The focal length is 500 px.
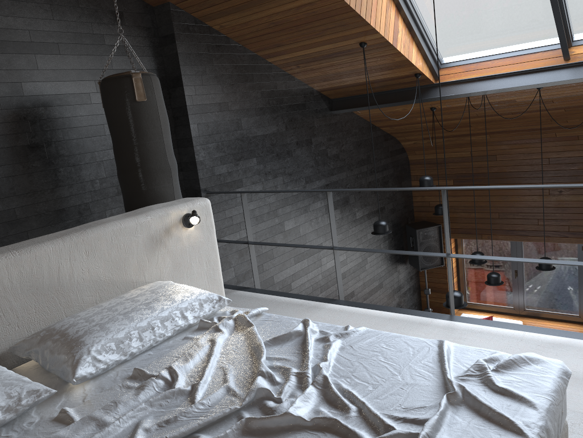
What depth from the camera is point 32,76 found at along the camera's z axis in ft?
12.1

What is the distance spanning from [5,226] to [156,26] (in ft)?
7.28

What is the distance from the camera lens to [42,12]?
3736 millimetres

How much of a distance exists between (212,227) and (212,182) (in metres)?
1.89

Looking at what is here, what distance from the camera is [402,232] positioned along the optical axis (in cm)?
825

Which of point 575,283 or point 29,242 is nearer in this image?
point 29,242

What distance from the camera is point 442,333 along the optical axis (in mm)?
3307

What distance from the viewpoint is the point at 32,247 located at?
87.8 inches

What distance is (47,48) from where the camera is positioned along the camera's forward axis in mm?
3768

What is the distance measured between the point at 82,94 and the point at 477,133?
17.9 feet

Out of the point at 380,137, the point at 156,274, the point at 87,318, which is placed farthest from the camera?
the point at 380,137

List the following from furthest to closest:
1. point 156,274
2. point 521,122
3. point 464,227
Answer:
point 464,227 → point 521,122 → point 156,274

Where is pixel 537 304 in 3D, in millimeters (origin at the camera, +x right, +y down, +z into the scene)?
(3987, 1404, 8175)

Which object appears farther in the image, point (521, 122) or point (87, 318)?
point (521, 122)

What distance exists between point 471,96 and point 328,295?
2.98m

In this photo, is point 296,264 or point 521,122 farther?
point 521,122

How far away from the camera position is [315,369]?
5.82 feet

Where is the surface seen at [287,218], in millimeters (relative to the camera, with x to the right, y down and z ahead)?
(-49, 2, 5812)

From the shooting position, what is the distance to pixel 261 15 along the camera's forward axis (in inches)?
178

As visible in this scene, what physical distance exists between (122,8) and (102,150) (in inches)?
48.8

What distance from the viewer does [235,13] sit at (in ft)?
14.8

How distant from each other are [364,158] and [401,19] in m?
2.49

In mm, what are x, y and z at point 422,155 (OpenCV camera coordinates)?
(2133, -1006, 8207)
